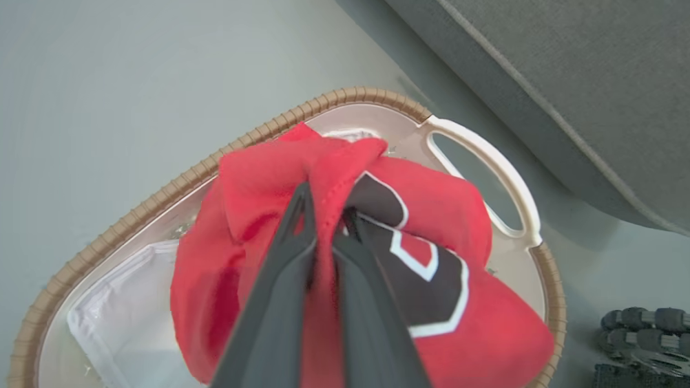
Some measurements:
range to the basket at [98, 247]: 0.160 m
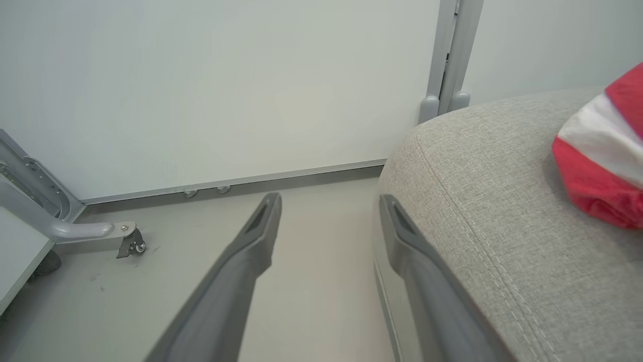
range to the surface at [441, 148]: 0.247 m
